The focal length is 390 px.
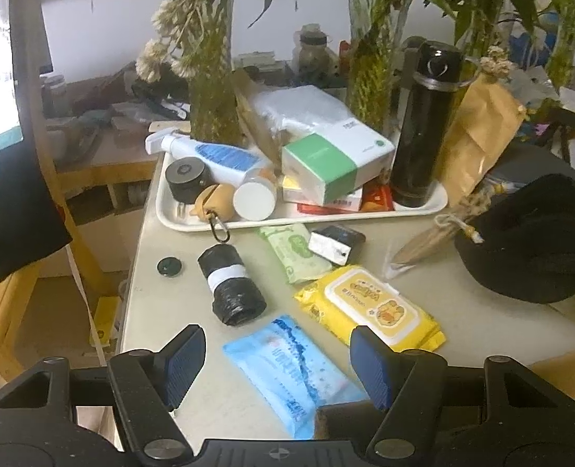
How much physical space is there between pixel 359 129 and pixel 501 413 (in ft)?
1.672

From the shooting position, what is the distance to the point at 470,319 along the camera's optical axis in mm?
415

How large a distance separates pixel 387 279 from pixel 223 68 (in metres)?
0.397

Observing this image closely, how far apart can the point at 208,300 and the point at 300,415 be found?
17.3 cm

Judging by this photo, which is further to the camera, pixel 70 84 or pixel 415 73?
pixel 70 84

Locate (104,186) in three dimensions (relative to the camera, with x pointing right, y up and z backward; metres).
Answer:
(-0.462, 0.121, -0.903)

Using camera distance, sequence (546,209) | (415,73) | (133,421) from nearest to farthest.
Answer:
(133,421), (546,209), (415,73)

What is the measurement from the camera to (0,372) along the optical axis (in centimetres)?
40.9

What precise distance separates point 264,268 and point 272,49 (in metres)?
0.790

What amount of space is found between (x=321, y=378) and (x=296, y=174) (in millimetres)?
275

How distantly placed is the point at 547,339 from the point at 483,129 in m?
0.318

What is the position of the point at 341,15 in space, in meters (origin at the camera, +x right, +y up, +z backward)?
(0.156, 0.625, -0.979)

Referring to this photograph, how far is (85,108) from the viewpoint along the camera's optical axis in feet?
3.065

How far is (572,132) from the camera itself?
598 millimetres

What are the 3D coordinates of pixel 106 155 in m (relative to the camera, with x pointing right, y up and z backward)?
(-0.412, 0.180, -0.807)

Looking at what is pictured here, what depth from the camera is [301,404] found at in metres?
0.323

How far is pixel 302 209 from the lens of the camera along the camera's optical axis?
54.0 cm

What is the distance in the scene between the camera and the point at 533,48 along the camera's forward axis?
3.033 feet

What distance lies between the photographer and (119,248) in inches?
37.16

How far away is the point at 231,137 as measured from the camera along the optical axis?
596 millimetres

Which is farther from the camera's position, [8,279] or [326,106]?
[326,106]

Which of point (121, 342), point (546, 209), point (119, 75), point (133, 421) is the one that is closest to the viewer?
point (133, 421)

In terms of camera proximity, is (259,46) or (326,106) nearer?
(326,106)
